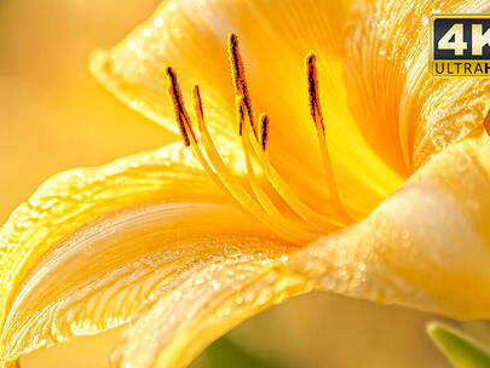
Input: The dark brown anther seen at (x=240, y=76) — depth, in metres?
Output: around 0.229m
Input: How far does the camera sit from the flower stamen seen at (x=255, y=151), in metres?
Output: around 0.239m
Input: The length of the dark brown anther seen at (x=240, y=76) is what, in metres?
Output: around 0.020m
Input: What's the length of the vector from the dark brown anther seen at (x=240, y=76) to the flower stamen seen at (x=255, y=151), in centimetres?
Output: around 1.8cm
